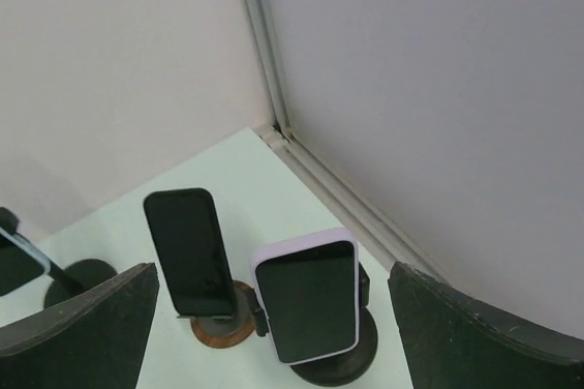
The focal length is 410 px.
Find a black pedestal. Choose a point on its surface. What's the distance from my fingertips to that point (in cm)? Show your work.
Where the fingertips would meet: at (272, 273), depth ≈ 14.9 cm
Black pedestal: at (338, 369), depth ≈ 43.9 cm
Ahead = object depth - fingertip depth = 43.9 - 14.9 = 29.0 cm
Right of the fingertips ≈ 7.0 cm
Down from the fingertips ≈ 13.8 cm
Straight-line distance = sqrt(ahead^2 + right^2 + down^2) = sqrt(29.0^2 + 7.0^2 + 13.8^2) = 32.9 cm
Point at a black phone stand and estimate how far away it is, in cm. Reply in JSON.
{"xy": [88, 273], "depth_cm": 58.1}
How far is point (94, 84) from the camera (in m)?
0.558
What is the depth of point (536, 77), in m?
0.278
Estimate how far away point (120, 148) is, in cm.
64.2
